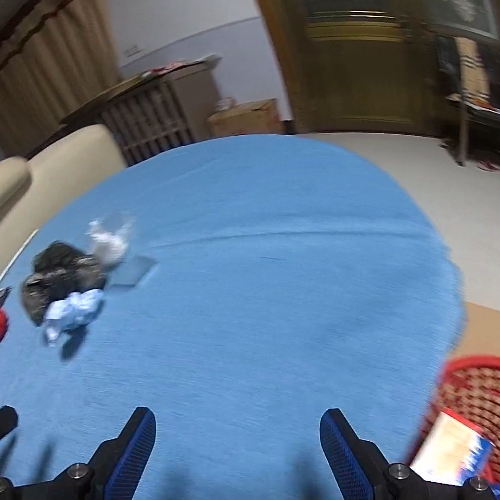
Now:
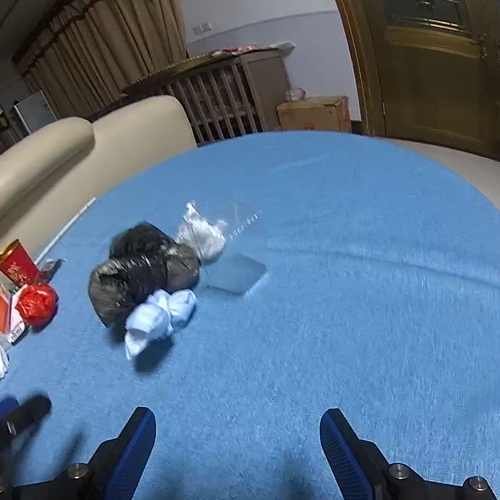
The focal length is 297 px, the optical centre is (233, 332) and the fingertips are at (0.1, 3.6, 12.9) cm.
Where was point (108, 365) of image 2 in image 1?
[43, 359]
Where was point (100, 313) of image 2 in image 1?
[30, 315]
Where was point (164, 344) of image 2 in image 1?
[79, 333]
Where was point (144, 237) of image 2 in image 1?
[60, 253]
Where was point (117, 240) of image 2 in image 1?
[38, 257]
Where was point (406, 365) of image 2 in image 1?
[263, 312]
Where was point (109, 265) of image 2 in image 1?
[34, 277]
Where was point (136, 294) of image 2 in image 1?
[55, 297]
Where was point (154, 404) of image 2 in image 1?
[72, 379]
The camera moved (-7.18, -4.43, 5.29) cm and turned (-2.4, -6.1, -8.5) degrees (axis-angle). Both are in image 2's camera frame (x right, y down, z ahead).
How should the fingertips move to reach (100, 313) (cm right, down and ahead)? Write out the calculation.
Match in image 1: (30, 315)
Lens distortion: too large to triangulate
Depth by eye ≈ 22.9 cm
Right of the camera ≈ -11.1 cm
Down from the camera ≈ -1.6 cm
From the fingertips = (right, down, depth) − fingertips = (-11.1, -1.6, 22.9) − (0.1, 3.6, 12.9) = (-11.2, -5.2, 10.0) cm
If I closed now, would that point be between the fingertips? no
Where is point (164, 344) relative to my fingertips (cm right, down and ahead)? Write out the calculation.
Match in image 1: (79, 333)
Lens distortion: too large to triangulate
Depth by eye ≈ 26.4 cm
Right of the camera ≈ -6.3 cm
Down from the camera ≈ 1.1 cm
From the fingertips = (right, down, depth) − fingertips = (-6.3, 1.1, 26.4) − (0.1, 3.6, 12.9) = (-6.4, -2.5, 13.5) cm
If I closed now, would that point be between the fingertips? no
